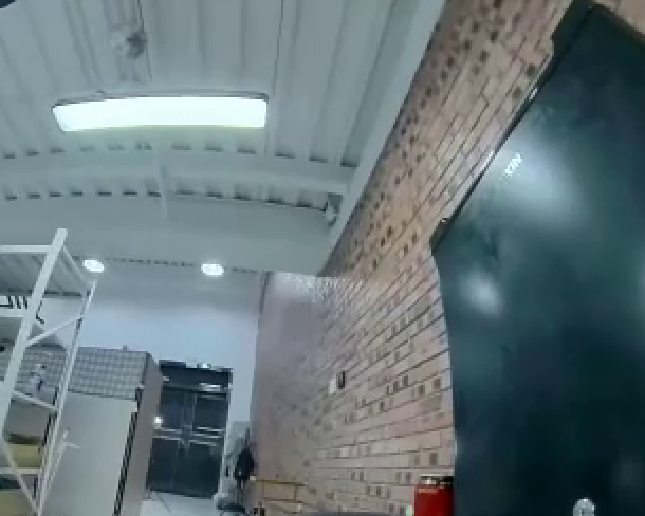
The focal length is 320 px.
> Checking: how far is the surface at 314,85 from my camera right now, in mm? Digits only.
2015
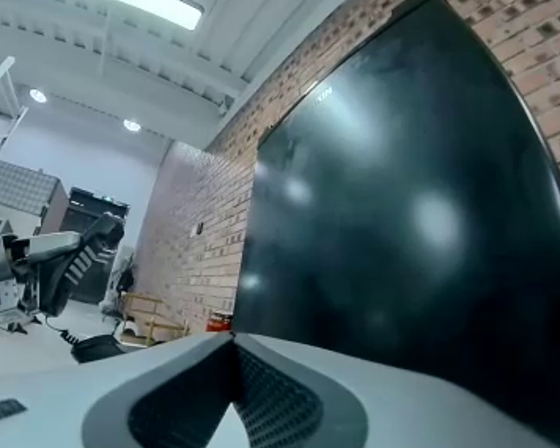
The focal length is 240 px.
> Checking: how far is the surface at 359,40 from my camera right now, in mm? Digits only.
895
